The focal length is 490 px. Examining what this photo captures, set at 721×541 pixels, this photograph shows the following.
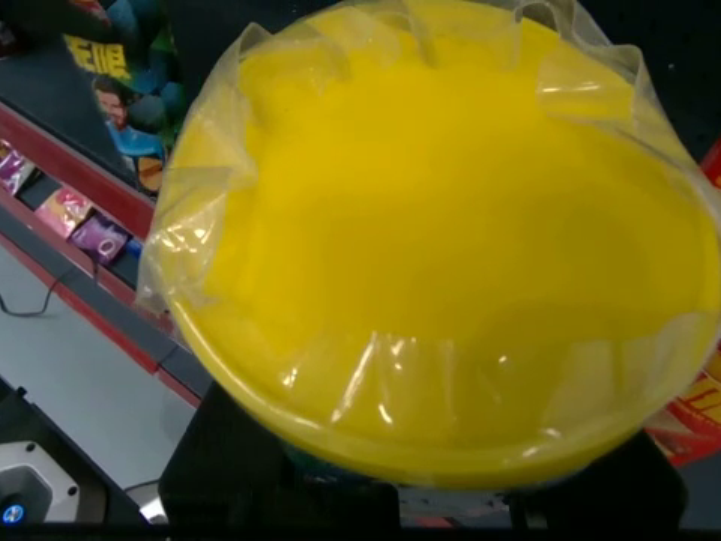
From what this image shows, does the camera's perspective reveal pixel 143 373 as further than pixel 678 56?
Yes

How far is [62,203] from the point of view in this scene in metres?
0.95

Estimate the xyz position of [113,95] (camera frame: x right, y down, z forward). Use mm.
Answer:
(-167, -118, 328)

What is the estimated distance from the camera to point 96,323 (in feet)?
4.28

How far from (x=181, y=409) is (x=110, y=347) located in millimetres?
286

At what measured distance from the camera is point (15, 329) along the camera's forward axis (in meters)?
1.38

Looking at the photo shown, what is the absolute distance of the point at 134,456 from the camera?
1191 millimetres

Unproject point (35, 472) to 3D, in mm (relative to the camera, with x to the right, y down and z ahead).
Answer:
(-277, 172, 413)

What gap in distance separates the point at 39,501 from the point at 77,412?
0.98 m

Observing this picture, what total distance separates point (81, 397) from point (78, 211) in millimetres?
585

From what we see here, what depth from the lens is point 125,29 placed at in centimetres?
29.5

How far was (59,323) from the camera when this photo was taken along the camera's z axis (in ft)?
4.53

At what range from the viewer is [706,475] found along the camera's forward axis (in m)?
0.29

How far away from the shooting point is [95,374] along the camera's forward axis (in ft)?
4.26

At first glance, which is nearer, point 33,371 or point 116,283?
point 116,283

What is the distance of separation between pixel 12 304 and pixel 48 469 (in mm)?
1248

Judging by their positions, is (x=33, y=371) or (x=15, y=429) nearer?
(x=15, y=429)

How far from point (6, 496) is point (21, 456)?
0.108 ft

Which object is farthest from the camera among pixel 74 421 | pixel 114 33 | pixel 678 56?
pixel 74 421

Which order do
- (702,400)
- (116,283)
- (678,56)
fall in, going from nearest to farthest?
1. (702,400)
2. (678,56)
3. (116,283)

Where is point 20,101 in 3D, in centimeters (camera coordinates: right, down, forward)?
(-35.7, -17.7, 50.9)

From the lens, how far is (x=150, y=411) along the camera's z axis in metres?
1.24

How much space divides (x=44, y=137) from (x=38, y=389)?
1080 millimetres
